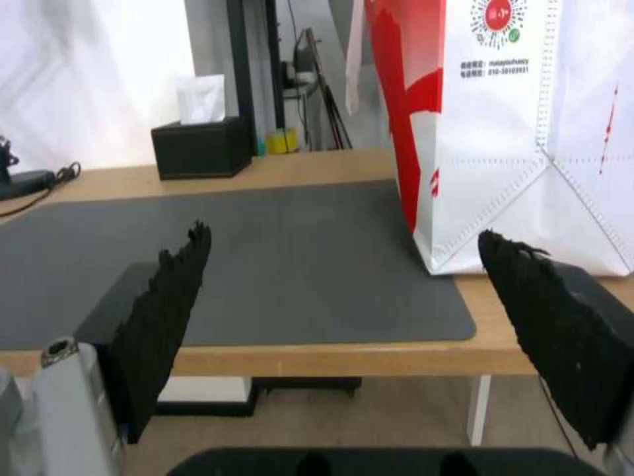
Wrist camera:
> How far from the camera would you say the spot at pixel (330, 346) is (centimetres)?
30.5 cm.
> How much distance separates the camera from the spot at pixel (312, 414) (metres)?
1.244 m.
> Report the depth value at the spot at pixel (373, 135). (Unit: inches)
123.7 in.
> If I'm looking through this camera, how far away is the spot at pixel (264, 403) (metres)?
1.303 m.
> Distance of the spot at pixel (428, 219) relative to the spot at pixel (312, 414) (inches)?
41.0 in.
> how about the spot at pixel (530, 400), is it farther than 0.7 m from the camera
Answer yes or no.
Yes.
